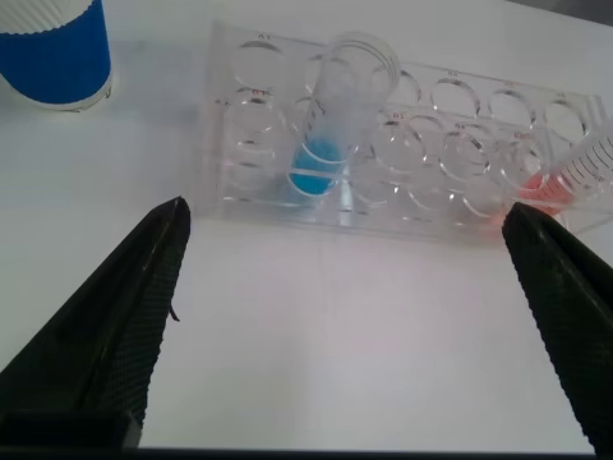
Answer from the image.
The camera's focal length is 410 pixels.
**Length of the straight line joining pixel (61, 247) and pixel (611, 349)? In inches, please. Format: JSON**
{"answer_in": 9.4}

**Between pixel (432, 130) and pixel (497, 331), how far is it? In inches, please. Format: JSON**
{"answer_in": 5.3}

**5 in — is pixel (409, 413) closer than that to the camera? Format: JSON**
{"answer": false}

